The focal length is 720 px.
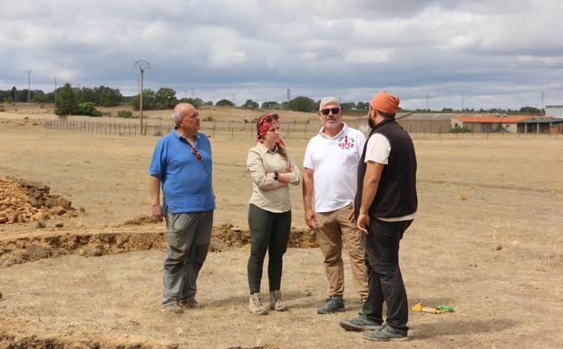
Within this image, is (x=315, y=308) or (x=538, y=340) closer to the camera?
(x=538, y=340)

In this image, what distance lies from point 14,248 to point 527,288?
6.55 m

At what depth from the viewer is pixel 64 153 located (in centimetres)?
3562

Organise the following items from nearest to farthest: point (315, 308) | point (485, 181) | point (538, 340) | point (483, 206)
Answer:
point (538, 340) < point (315, 308) < point (483, 206) < point (485, 181)

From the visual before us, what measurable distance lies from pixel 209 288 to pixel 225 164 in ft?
74.9

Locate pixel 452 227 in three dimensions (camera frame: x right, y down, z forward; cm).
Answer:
(309, 95, 1295)

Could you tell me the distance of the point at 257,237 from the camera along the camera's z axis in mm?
6844

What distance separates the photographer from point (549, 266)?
9.39 m

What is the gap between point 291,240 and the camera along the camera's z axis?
10984 millimetres

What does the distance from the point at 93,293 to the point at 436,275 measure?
13.3 ft

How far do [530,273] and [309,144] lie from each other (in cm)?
378

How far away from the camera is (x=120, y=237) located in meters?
10.5

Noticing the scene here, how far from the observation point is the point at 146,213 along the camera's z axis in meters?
14.0

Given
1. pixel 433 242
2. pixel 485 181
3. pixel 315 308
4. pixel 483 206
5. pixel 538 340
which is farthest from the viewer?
pixel 485 181

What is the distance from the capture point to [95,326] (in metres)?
6.10

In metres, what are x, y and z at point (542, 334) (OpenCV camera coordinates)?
(2.27, 1.39, 6.24)

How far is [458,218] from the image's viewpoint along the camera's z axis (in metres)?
14.3

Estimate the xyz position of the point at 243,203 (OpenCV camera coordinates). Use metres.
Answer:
(-0.85, 0.65, 16.03)

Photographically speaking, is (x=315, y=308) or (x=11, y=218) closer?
(x=315, y=308)

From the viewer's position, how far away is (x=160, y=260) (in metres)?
9.50

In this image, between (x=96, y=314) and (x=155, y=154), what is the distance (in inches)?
63.7

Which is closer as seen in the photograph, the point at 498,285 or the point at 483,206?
the point at 498,285

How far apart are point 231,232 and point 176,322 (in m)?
4.43
